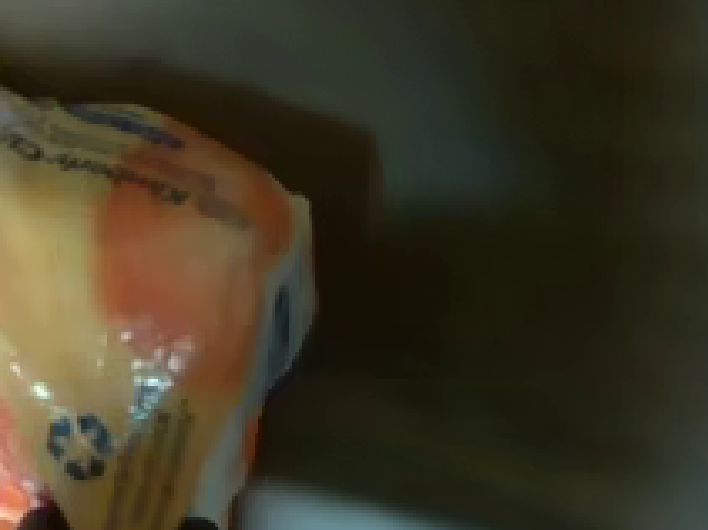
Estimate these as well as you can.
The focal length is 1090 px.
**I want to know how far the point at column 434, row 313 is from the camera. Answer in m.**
It's 0.101 m away.

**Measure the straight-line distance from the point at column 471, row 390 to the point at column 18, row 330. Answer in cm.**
Close to 4.6 cm.

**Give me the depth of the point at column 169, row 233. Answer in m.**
About 0.071 m.

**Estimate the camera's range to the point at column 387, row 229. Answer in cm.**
Its depth is about 9.9 cm.

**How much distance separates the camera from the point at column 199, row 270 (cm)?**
About 7.1 cm.

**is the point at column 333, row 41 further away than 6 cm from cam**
Yes

